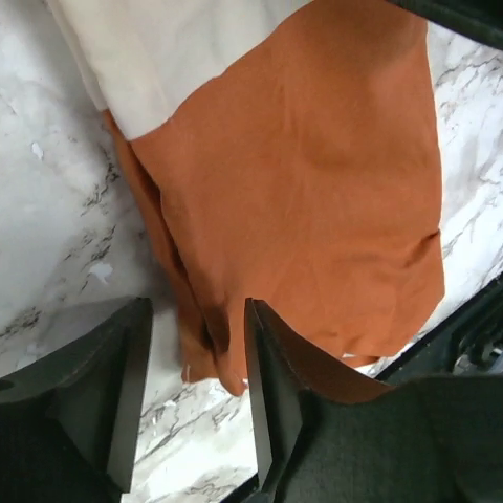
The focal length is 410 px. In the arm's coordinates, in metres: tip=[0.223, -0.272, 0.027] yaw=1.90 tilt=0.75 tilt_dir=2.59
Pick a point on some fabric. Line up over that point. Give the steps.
Fabric: at (282, 167)
Where the gripper would land: (186, 301)
Offset right in the picture ≈ 0.047 m
Offset up in the picture ≈ 0.044 m
Picture right, in the arm's axes = (cos(yaw), sin(yaw)) = (cos(1.90), sin(1.90)) = (-0.323, 0.946)
Picture up, in the arm's axes = (-sin(yaw), cos(yaw)) = (-0.946, -0.323)
Move = offset right × picture right + offset up × picture up = 0.047 × (-0.323, 0.946) + 0.044 × (-0.946, -0.323) = (-0.057, 0.030) m
New position = tip + move = (0.223, -0.272) + (-0.057, 0.030) = (0.166, -0.242) m
Length of the move = √((-0.057)² + 0.030²) = 0.064 m
Lined up before the move (within 0.02 m)? 0.064 ≥ 0.02, so no
